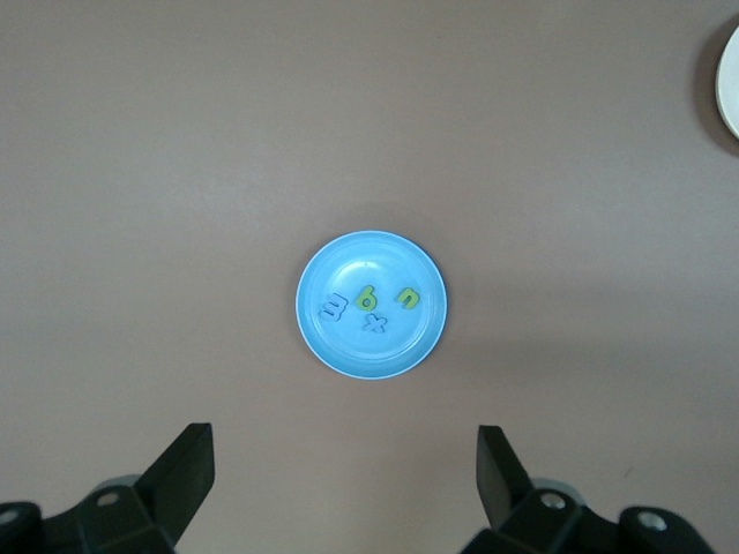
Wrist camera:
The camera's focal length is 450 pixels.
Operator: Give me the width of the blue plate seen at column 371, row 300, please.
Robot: Looks like 199 mm.
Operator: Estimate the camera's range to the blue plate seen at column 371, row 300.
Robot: Roughly 609 mm.
